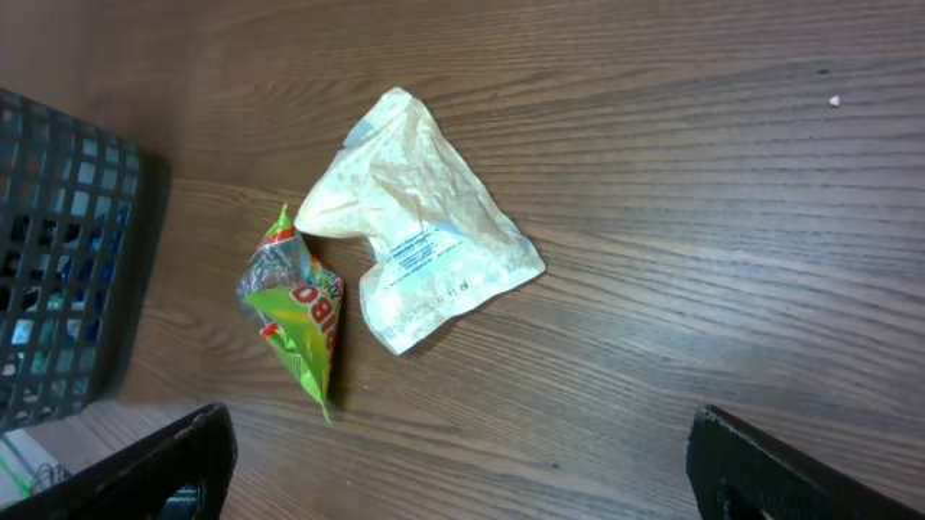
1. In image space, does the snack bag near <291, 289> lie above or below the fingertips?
In the 2D image, the snack bag near <291, 289> is above the fingertips.
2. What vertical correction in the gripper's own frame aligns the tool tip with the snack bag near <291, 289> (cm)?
The gripper's vertical error to the snack bag near <291, 289>, expressed in its own frame, is 11.5 cm down.
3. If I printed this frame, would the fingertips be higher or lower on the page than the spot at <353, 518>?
The fingertips are higher in the frame.
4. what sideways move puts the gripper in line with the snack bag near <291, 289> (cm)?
14.1 cm to the left to line up with the snack bag near <291, 289>.
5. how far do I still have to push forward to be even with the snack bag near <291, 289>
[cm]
27.2 cm along the approach axis.
